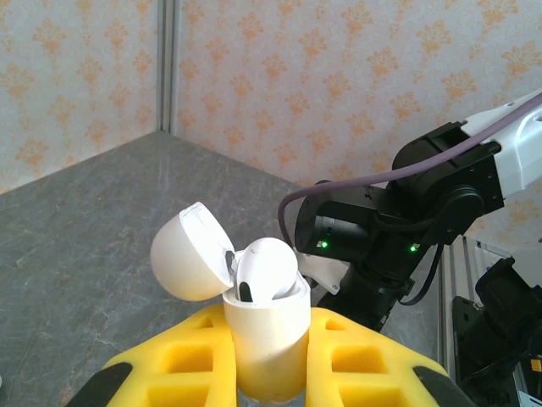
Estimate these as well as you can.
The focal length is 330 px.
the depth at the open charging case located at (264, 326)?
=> 2.7 inches
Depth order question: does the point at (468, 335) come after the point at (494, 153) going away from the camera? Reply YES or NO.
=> YES
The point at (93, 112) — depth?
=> 26.8 inches
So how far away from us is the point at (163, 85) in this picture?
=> 32.2 inches
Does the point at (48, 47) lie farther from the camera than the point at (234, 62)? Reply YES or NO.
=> NO
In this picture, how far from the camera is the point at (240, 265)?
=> 3.1 inches
